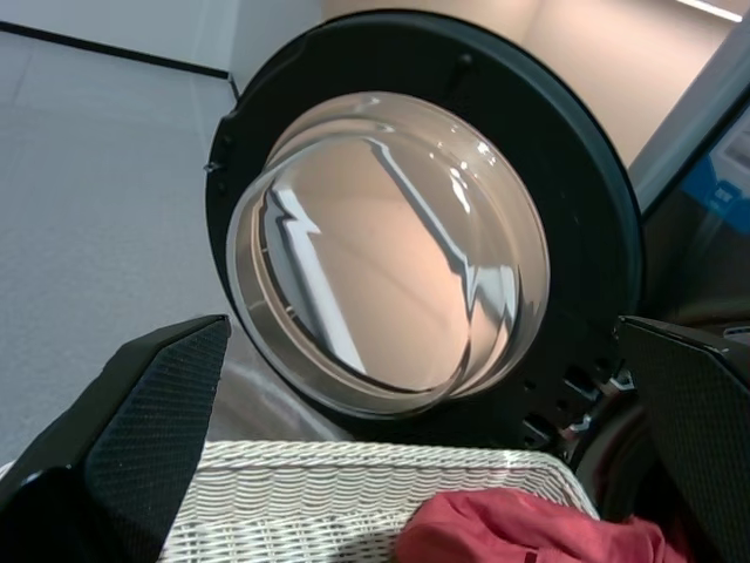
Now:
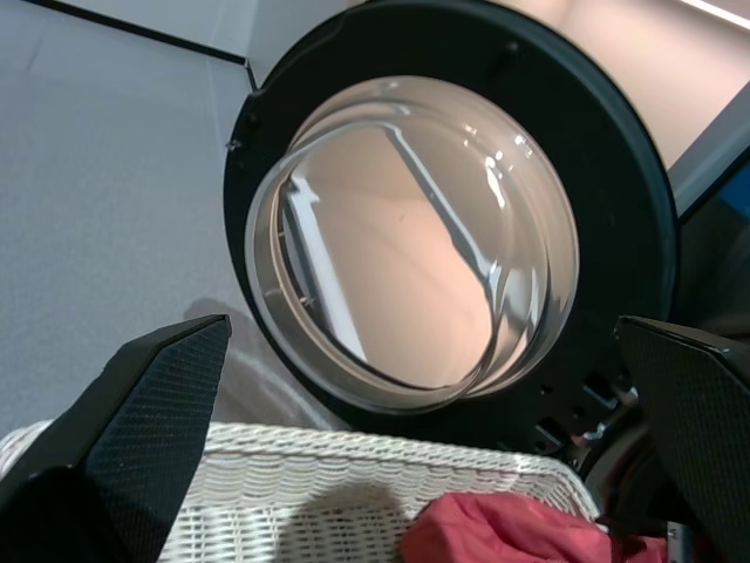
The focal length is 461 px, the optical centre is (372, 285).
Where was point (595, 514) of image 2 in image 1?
[587, 503]
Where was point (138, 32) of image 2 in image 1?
[120, 54]
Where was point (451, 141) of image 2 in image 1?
[418, 154]
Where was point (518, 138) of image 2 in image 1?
[481, 147]
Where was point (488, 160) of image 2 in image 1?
[452, 170]
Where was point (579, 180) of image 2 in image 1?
[542, 182]
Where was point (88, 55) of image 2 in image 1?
[71, 82]
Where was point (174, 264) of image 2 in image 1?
[167, 283]
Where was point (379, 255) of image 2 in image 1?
[357, 266]
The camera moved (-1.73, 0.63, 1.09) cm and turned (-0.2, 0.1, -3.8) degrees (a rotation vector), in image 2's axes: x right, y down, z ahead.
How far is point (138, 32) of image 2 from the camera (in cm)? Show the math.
Same point in image 1: (120, 54)
Lens distortion: small
Without the rotation = (120, 54) rotated by (0.2, -0.1, 3.8) degrees = (134, 35)
Parallax in x = 134 - 138 = -4 px, too small to triangulate
Estimated depth ≈ 146.5 cm
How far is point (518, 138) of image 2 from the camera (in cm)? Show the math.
Same point in image 1: (481, 147)
Lens distortion: small
Without the rotation = (481, 147) rotated by (0.2, -0.1, 3.8) degrees = (489, 153)
Parallax in x = 489 - 518 = -29 px
Pixels from centre = 489 - 372 = 117 px
Depth = (focal length × move right - pixels from centre × move ahead) / parallax = (461 × (-1.73) - 117 × 1.09) / (-29) = (-797.53 - 127.53) / (-29) = -925.06 / (-29) = 31.9 cm
